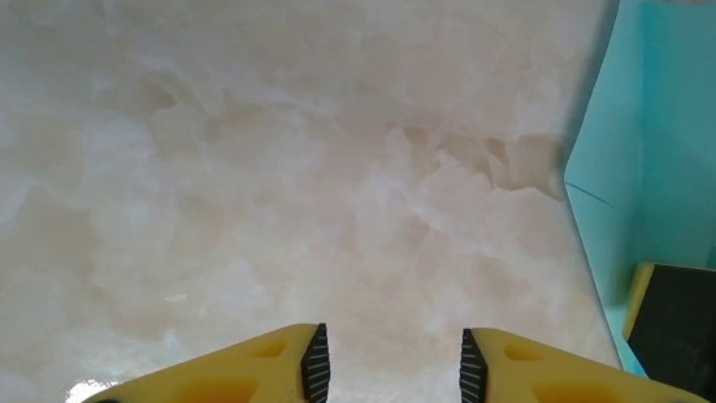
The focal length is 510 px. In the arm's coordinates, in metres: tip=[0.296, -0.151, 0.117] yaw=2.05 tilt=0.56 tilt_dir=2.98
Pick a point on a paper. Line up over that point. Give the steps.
Paper: pixel (688, 74)
Spot straight below the gripper: (297, 250)
Error right in the image ≈ 0.184 m
Error up in the image ≈ 0.076 m
Image right, in the arm's axes = (cos(yaw), sin(yaw)) = (cos(2.05), sin(2.05)) = (-0.461, 0.887)
Image up, in the arm's axes = (-sin(yaw), cos(yaw)) = (-0.887, -0.461)
Move = error right × image right + error up × image up = 0.184 × (-0.461, 0.887) + 0.076 × (-0.887, -0.461) = (-0.152, 0.128) m
Target = tip + move = (0.296, -0.151) + (-0.152, 0.128) = (0.144, -0.023) m
Distance to move = √((-0.152)² + 0.128²) = 0.199 m
Lined up before the move (within 0.02 m)? 0.199 ≥ 0.02, so no
